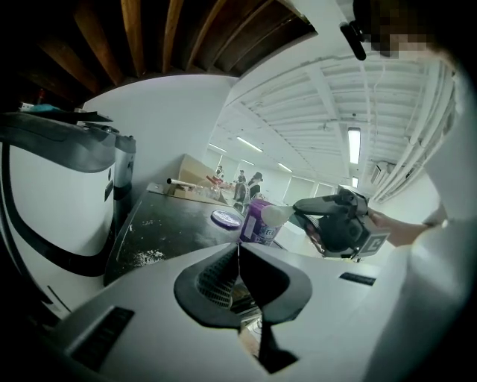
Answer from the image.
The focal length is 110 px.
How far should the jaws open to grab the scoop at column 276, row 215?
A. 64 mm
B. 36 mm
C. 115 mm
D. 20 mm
B
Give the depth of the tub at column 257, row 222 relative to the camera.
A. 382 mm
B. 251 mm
A
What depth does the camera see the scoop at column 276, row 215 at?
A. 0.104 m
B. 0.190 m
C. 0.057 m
B
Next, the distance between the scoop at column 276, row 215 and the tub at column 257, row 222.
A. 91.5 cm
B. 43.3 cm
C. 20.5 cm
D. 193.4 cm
C
